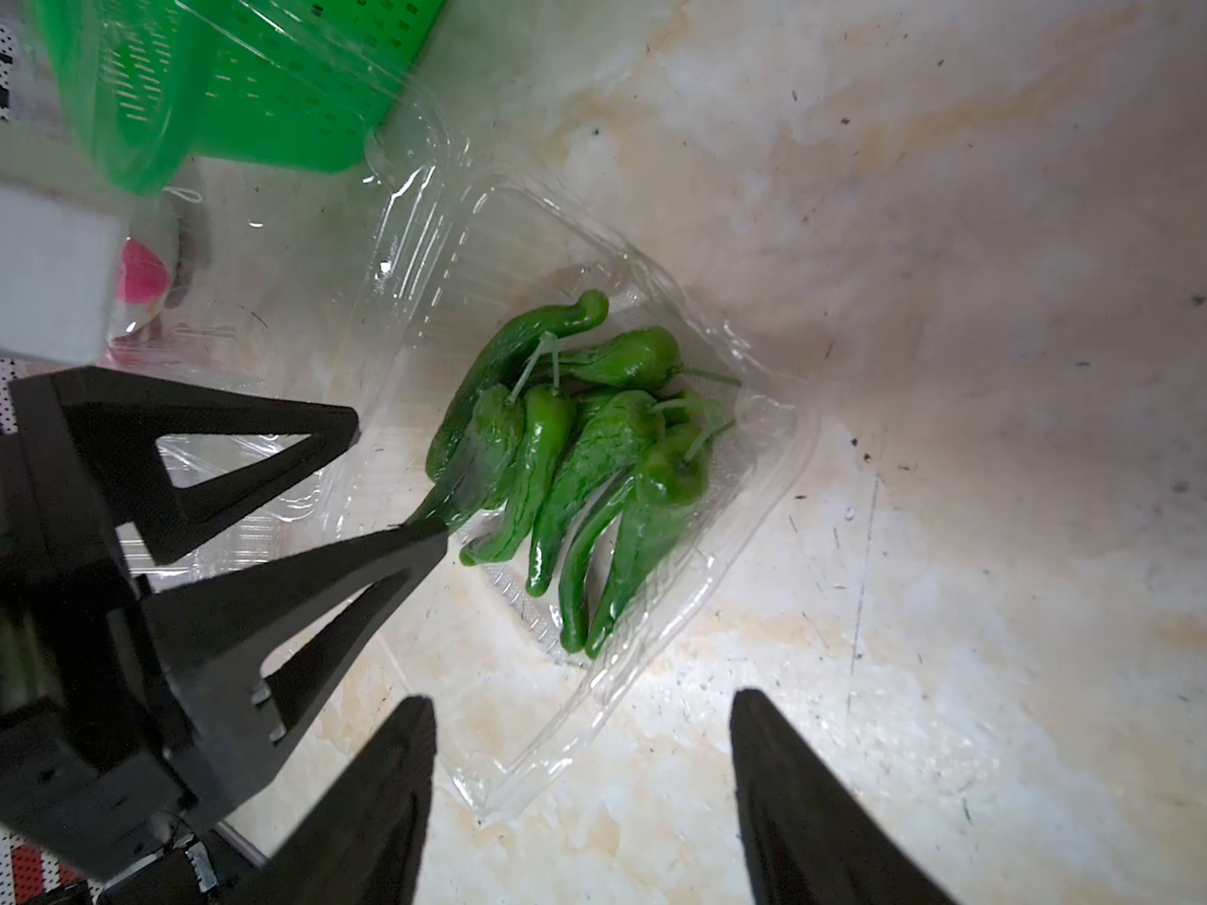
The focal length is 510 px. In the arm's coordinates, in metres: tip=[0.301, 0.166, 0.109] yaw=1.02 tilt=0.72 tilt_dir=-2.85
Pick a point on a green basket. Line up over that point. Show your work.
Green basket: pixel (265, 83)
Where the gripper would land: (733, 601)
Offset right in the picture ~ -0.163 m
Offset up in the picture ~ 0.184 m
Picture right, in the arm's axes = (cos(yaw), sin(yaw)) = (cos(1.02), sin(1.02)) = (0.523, 0.852)
Picture up, in the arm's axes = (-sin(yaw), cos(yaw)) = (-0.852, 0.523)
Move = offset right * picture right + offset up * picture up = -0.163 * (0.523, 0.852) + 0.184 * (-0.852, 0.523) = (-0.242, -0.043) m
Goal = tip + move = (0.301, 0.166) + (-0.242, -0.043) = (0.059, 0.123) m
Distance to move = sqrt((-0.242)**2 + (-0.043)**2) = 0.246 m
Lined up before the move (within 0.02 m)? 0.246 >= 0.02, so no
